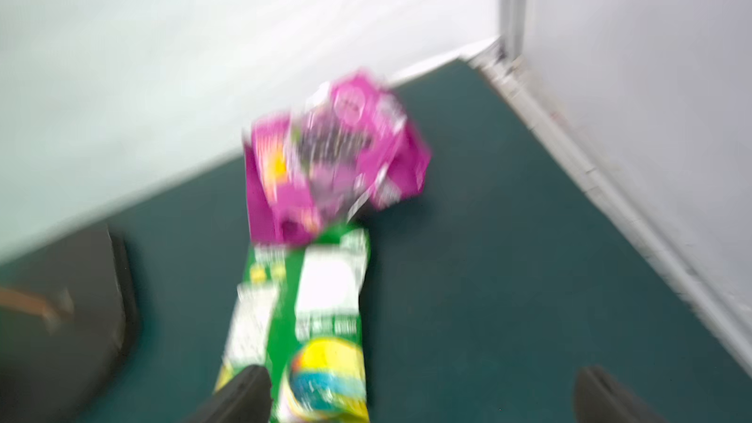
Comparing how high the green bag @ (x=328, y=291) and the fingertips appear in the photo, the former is higher.
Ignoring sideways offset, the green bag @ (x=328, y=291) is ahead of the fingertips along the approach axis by 13.9 centimetres.
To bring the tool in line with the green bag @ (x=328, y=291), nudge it left.
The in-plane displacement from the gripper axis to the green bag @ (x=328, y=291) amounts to 7.2 centimetres left and 8.5 centimetres down.
